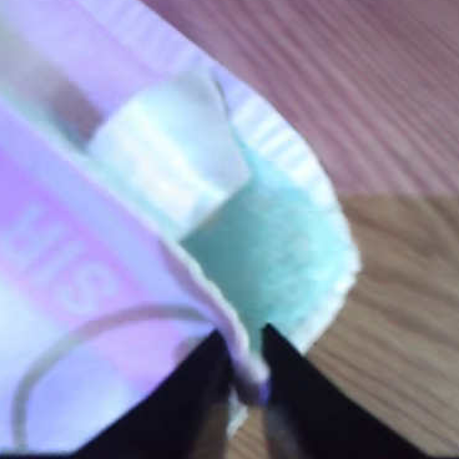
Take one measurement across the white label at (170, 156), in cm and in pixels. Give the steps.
Physical span ≈ 3.5 cm
Endpoints: (133, 189), (225, 108)
Span in the image = sqrt((225 - 133)^2 + (189 - 108)^2) = 123 px
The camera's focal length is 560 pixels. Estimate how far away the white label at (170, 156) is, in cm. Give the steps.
Distance from the camera = focal length * physical span / span in the image = 560 * 3.5 / 123 = 15.9 cm
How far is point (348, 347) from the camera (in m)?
0.16
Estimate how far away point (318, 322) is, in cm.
15.9
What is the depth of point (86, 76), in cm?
16.0
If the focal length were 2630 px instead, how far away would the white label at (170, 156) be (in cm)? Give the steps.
Distance from the camera = focal length * physical span / span in the image = 2630 * 3.5 / 123 = 74.8 cm
